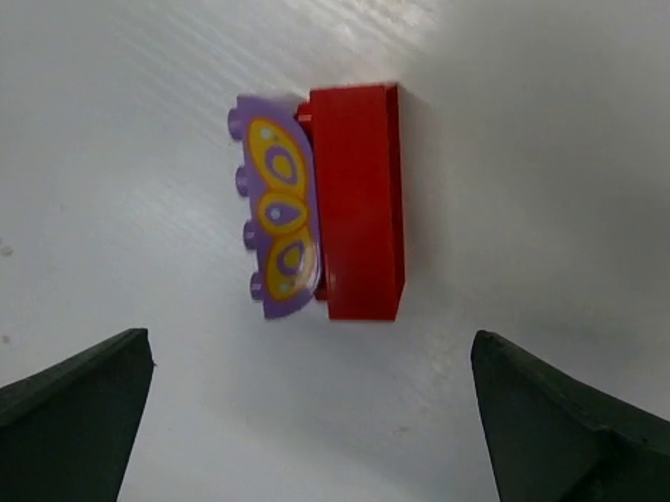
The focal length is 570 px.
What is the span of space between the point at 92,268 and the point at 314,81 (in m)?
0.106

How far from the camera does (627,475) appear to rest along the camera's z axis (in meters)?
0.071

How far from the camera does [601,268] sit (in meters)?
0.172

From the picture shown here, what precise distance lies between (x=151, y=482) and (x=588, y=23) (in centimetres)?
23.0

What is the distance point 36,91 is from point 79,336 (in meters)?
0.091

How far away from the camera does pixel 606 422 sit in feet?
0.280

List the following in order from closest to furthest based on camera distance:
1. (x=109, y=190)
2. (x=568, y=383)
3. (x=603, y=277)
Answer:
(x=568, y=383) → (x=603, y=277) → (x=109, y=190)

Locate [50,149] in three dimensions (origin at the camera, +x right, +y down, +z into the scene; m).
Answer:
(-0.098, -0.035, 0.193)

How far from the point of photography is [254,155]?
14.9 cm

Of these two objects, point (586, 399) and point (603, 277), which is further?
point (603, 277)

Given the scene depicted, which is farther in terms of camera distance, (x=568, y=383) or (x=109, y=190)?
(x=109, y=190)

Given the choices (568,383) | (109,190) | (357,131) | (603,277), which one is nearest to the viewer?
(568,383)

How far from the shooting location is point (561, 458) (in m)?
0.091

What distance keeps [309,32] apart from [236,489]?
0.174m

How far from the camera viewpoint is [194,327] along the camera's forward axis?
0.671 feet

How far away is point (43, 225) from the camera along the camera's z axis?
203mm

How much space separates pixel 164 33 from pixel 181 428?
14.5cm

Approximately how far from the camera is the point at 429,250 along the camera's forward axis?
180 mm

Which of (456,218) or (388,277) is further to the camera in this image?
(456,218)

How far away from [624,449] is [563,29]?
12.1cm

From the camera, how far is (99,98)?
0.185 meters

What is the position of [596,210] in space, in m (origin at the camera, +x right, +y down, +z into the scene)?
(0.077, -0.012, 0.167)

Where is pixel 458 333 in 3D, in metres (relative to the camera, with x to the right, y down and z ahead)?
(0.041, 0.028, 0.187)
